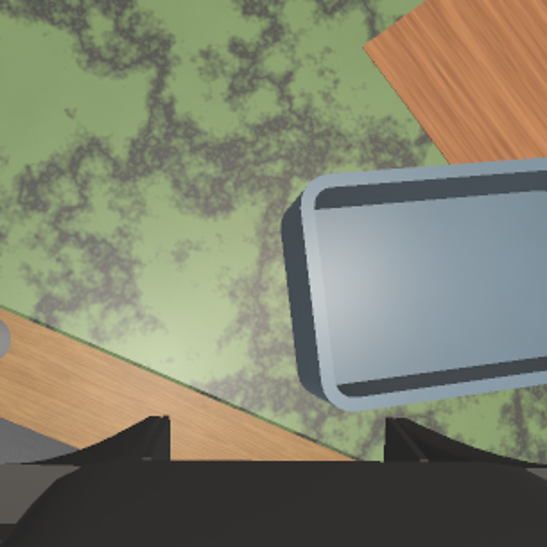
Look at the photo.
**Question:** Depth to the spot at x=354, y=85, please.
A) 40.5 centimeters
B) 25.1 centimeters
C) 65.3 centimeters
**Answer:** B

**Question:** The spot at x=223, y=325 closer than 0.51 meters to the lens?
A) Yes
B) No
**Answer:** A

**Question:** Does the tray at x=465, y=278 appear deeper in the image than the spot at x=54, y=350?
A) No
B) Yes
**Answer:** A

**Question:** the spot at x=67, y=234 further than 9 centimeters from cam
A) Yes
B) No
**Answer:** A

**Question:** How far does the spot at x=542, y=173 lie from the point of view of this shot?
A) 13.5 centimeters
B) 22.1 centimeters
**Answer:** B

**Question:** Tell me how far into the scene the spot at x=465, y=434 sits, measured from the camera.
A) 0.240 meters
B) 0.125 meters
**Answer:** A

